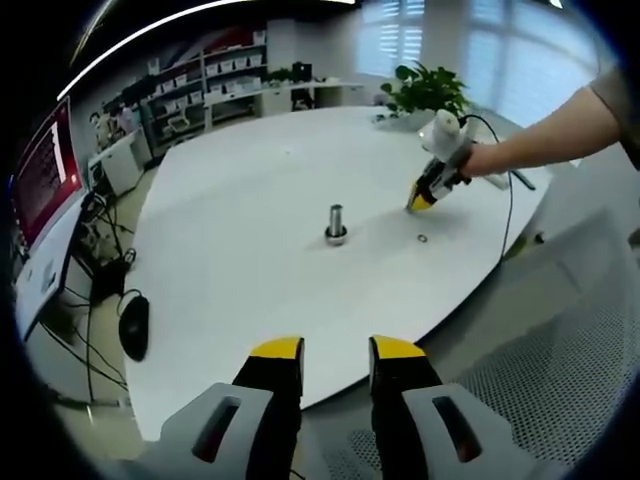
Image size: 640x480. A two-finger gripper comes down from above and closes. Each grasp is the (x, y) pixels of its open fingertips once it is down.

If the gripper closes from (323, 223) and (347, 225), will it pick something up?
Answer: Yes

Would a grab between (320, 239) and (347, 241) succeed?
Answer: No

